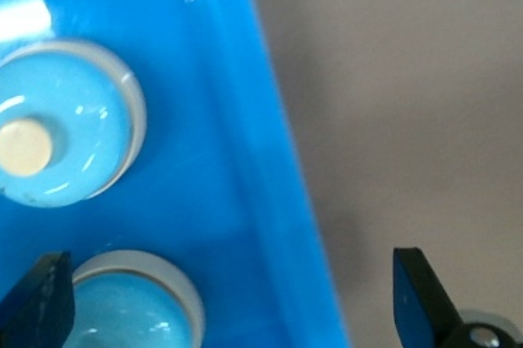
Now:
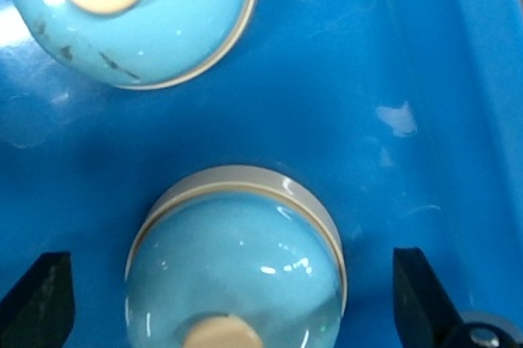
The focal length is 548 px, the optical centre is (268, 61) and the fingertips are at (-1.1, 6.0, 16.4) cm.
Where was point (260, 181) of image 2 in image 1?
[139, 264]
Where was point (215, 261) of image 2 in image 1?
[100, 323]
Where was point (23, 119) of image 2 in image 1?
out of view
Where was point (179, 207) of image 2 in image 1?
[85, 281]
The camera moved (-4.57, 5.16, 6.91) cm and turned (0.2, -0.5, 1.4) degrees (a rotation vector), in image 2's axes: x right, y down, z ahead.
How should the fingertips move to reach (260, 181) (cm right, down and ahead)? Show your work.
Match in image 1: (139, 264)
Lens distortion: small
With the camera's turn undone = (139, 264) rotated by (-0.2, 0.5, -1.4) degrees = (149, 269)
Disparity in x = 149 - 260 = -111 px
Pixels from centre = 149 - 268 = -119 px
Depth = (focal length * move right - pixels from centre * move ahead) / disparity = (548 * (-4.57) - (-119) * 6.91) / (-111) = (-2504.36 - (-822.29)) / (-111) = -1682.07 / (-111) = 15.2 cm
Right of the camera = (x - centre x) * depth / focal length = (260 - 268) * 15.2 / 548 = -0.2 cm
Down from the camera = (y - centre y) * depth / focal length = (181 - 61) * 15.2 / 548 = 3.3 cm
From the fingertips = (right, down, depth) - fingertips = (-0.2, 3.3, 15.2) - (-1.1, 6.0, 16.4) = (0.9, -2.7, -1.2) cm
Would the fingertips close on that exact spot? no
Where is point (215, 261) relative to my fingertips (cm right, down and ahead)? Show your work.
Match in image 1: (100, 323)
Lens distortion: small
With the camera's turn undone = (100, 323) rotated by (-0.2, 0.5, -1.4) degrees = (111, 329)
Disparity in x = 111 - 215 = -104 px
Pixels from centre = 111 - 268 = -157 px
Depth = (focal length * move right - pixels from centre * move ahead) / disparity = (548 * (-4.57) - (-157) * 6.91) / (-104) = (-2504.36 - (-1084.87)) / (-104) = -1419.49 / (-104) = 13.6 cm
Right of the camera = (x - centre x) * depth / focal length = (215 - 268) * 13.6 / 548 = -1.3 cm
Down from the camera = (y - centre y) * depth / focal length = (261 - 61) * 13.6 / 548 = 5.0 cm
From the fingertips = (right, down, depth) - fingertips = (-1.3, 5.0, 13.6) - (-1.1, 6.0, 16.4) = (-0.2, -1.0, -2.8) cm
Would the fingertips close on that exact spot? maybe
